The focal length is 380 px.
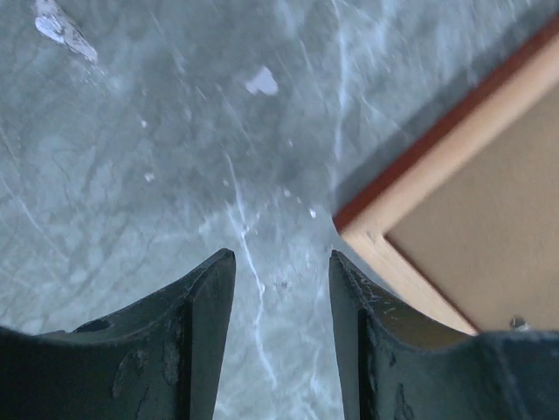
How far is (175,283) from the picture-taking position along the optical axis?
4.16 inches

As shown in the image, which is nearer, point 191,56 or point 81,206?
point 191,56

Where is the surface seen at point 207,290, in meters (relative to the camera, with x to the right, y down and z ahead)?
(-0.020, 0.023, 0.106)

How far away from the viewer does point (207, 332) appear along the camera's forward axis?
107 millimetres

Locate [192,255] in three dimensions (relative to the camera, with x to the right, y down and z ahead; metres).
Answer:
(-0.041, 0.022, 0.182)

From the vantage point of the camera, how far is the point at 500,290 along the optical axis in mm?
196

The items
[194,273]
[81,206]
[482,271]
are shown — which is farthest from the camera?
[482,271]

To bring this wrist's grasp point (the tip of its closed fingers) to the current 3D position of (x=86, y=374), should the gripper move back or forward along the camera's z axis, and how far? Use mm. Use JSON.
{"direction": "back", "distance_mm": 100}

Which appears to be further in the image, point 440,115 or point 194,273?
point 440,115

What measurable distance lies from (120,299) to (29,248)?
0.05 meters

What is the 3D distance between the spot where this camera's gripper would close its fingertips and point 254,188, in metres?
0.04

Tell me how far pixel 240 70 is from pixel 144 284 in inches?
4.35

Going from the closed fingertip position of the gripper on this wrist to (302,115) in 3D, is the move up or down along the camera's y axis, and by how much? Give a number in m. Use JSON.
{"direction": "up", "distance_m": 0.059}

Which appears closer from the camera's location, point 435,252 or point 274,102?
point 274,102

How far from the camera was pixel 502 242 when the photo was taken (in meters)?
0.19

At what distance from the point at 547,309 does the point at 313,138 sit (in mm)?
165

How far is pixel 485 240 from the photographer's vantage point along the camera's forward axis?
185 millimetres

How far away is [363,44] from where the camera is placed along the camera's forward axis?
15.2cm

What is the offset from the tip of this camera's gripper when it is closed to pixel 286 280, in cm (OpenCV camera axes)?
(0.3, 1.7, 3.9)

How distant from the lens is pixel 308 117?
16.1 cm

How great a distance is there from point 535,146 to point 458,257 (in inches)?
2.50

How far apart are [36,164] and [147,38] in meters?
0.07

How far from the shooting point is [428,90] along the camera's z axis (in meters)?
0.16

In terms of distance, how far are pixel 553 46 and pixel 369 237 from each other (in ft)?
0.34

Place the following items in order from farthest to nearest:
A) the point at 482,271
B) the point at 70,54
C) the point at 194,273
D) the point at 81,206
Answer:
the point at 482,271 → the point at 81,206 → the point at 70,54 → the point at 194,273

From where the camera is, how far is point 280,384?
0.697ft

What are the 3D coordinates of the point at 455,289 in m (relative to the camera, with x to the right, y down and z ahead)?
(0.093, 0.042, 0.195)
